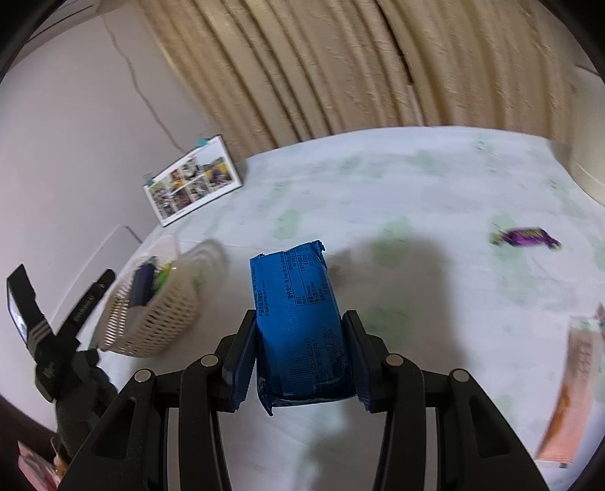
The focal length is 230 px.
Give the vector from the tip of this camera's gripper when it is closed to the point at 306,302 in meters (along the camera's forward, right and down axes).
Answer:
(-0.016, 0.002, -0.014)

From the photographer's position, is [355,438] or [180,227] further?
[180,227]

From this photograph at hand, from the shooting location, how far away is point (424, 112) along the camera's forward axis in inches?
24.53

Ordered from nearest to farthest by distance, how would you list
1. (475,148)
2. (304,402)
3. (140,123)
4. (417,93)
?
(304,402) < (475,148) < (417,93) < (140,123)

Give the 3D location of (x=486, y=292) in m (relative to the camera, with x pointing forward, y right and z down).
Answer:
(0.141, 0.149, 0.029)

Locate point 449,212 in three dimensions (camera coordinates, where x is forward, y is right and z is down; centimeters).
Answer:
(21.4, 16.4, -5.0)

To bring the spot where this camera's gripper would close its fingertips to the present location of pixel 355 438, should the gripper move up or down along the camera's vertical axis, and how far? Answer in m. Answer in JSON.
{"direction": "down", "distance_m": 0.082}

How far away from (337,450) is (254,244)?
271mm

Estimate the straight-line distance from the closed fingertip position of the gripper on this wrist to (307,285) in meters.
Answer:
0.023

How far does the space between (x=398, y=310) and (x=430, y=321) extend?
28mm

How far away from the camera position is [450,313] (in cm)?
14.7

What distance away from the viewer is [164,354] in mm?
238

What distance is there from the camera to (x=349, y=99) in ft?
2.436

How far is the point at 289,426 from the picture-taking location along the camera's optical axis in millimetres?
137

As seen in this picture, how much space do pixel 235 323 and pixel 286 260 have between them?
0.433 feet

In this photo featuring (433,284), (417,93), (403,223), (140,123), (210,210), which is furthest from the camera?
(140,123)

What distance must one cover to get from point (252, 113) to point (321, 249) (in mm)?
1035

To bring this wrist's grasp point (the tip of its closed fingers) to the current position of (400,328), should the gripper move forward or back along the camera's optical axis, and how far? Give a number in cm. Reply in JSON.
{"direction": "forward", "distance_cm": 3.0}

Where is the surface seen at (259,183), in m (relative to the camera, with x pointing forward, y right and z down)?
(0.488, -0.089, -0.161)

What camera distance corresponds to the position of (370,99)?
651mm

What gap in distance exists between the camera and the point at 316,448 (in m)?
0.118

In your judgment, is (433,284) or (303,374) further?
(433,284)

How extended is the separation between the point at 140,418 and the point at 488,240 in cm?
26.8

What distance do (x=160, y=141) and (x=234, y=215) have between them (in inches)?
37.27

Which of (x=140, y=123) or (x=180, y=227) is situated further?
(x=140, y=123)

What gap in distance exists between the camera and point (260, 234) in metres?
0.332

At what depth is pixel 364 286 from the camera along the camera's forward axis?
0.659 ft
